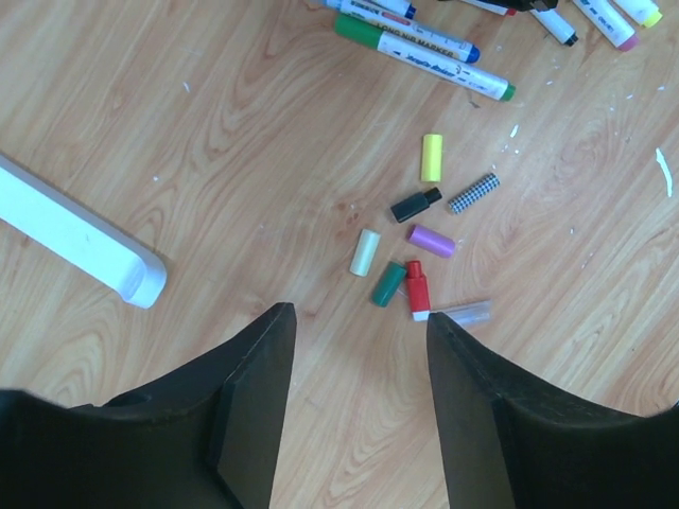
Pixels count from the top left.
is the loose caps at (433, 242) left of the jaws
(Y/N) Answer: N
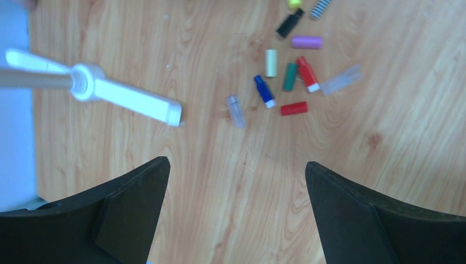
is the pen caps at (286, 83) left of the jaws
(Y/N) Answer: N
